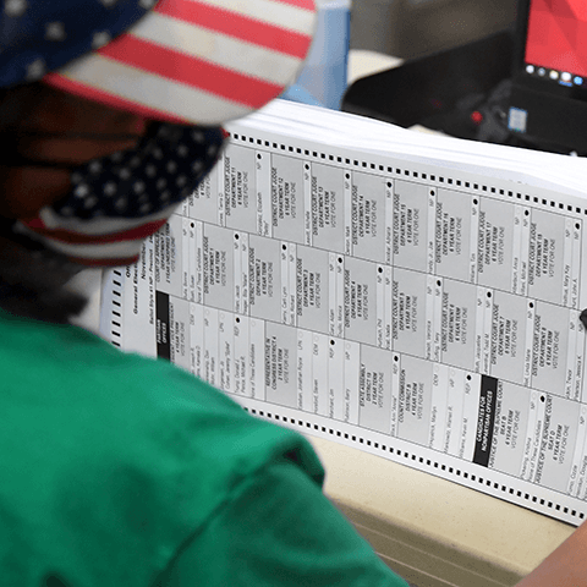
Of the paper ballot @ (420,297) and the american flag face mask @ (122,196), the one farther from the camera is the paper ballot.
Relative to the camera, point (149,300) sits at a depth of 103 cm.
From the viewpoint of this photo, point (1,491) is 57 cm away.
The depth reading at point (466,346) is 92 cm.
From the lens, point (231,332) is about 100 cm away.
